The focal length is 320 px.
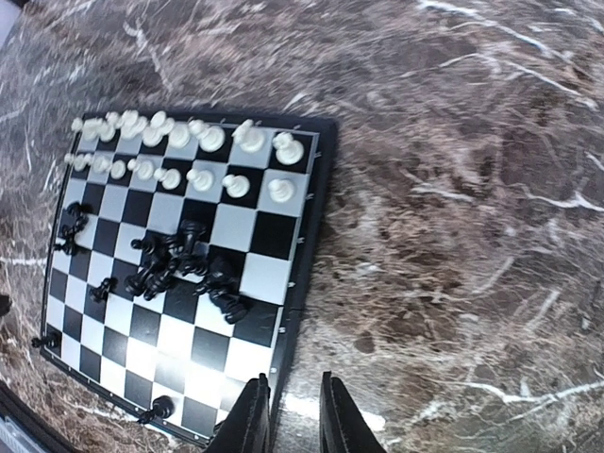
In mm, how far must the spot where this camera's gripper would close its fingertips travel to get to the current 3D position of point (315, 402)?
157

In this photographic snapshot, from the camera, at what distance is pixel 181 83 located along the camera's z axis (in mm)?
288

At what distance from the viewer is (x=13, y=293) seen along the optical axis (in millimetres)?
314

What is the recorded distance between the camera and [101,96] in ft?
1.03

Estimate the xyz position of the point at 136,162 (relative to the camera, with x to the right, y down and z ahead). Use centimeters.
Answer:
(-12.8, -5.3, 24.0)

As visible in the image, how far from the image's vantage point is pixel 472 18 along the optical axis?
236mm

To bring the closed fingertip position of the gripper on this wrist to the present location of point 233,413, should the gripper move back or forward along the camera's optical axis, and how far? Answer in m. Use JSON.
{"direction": "back", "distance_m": 0.023}

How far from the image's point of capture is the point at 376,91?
0.25 meters

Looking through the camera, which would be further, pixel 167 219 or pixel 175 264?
pixel 167 219

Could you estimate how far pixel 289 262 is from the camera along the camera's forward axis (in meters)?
0.23

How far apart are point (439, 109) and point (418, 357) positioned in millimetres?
195

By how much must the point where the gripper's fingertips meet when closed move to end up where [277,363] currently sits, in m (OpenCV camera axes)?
(-0.011, 0.046, 0.125)

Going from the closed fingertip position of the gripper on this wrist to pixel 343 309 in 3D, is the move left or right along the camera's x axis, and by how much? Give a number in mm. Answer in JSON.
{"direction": "right", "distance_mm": 37}

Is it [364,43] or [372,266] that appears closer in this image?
[372,266]

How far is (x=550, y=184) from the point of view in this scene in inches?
8.12

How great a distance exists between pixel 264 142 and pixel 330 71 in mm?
90

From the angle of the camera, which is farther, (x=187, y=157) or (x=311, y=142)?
(x=187, y=157)

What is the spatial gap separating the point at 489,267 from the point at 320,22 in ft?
0.86

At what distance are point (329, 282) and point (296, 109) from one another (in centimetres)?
14.3

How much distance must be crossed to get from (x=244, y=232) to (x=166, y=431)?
0.19 meters

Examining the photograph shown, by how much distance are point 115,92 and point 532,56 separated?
1.442 feet

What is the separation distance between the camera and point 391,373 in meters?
0.22

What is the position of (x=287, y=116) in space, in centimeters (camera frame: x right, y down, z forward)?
(-0.5, -8.5, 24.1)

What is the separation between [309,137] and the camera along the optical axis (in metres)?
0.23

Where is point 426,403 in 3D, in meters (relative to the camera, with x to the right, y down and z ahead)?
(0.101, 0.134, 0.208)
